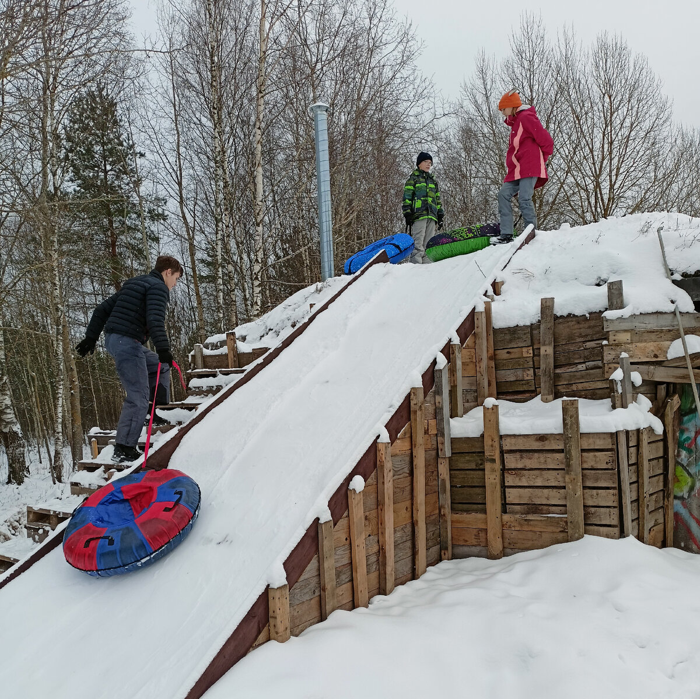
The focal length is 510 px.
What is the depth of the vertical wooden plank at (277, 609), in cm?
281.4
